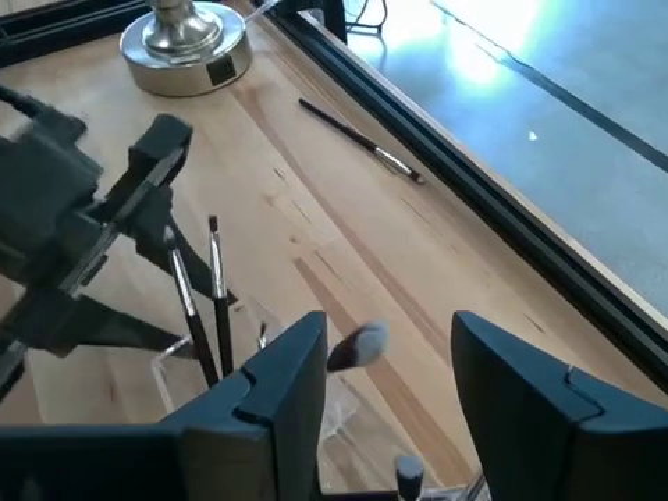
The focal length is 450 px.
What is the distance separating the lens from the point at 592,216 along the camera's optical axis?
1.411 metres

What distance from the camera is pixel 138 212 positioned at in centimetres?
24.8

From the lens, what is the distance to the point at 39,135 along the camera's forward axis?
18.5 cm

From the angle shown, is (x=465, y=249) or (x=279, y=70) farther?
(x=279, y=70)

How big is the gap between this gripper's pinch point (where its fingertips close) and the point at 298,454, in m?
0.043

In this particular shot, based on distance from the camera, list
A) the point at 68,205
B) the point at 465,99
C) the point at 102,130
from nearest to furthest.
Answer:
the point at 68,205 < the point at 102,130 < the point at 465,99

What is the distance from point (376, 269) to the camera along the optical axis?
31.7cm

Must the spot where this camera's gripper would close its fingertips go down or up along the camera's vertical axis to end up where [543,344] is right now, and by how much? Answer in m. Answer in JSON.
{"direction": "down", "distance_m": 0.040}

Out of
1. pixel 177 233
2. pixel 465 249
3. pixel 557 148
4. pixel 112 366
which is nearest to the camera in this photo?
pixel 177 233

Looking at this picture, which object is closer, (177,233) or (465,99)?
(177,233)

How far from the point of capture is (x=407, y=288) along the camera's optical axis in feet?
1.003

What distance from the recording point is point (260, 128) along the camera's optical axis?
0.417 m

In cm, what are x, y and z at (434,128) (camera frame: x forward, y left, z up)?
(38.6, -8.8, 10.5)

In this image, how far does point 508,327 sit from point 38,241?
0.849ft

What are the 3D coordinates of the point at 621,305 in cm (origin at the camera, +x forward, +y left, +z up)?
(27.0, -17.8, -3.4)

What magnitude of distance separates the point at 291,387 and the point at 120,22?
595 mm

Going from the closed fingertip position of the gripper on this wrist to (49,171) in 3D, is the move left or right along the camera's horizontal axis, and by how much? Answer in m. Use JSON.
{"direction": "left", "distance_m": 0.132}

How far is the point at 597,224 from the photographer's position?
1.391 m

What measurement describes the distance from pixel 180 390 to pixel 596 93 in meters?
2.038

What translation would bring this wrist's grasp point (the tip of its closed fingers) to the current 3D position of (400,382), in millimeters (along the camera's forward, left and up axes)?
(159, -25, -60)

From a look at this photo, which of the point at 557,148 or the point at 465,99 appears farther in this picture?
the point at 465,99

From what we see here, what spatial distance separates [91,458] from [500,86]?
6.798 feet

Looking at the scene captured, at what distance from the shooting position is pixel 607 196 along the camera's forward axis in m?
1.454

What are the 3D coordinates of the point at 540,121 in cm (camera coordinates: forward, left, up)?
(170.1, -79.8, 49.6)

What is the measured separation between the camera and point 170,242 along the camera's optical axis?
25.6 cm

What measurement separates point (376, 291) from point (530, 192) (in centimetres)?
136.3

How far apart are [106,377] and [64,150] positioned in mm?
154
